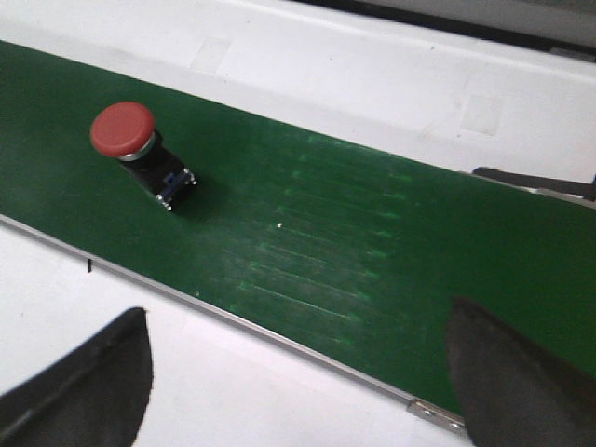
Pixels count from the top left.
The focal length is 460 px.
Is the red button at (123, 128) positioned less than 17 inches from the arm's fingertips?
Yep.
